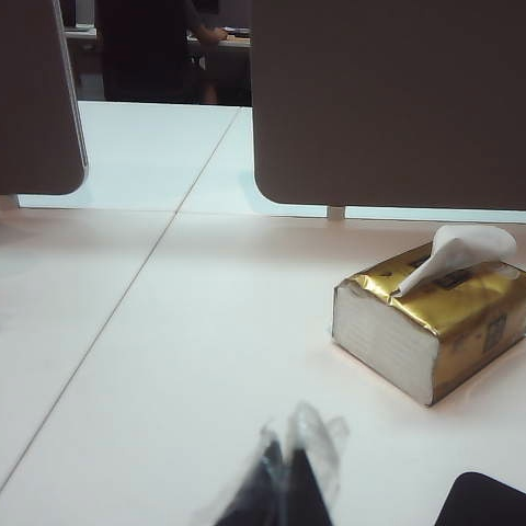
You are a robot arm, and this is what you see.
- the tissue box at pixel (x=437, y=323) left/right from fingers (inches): 3 to the right
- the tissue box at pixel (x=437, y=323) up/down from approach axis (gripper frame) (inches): 4 down
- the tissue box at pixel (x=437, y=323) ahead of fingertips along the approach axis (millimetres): 203
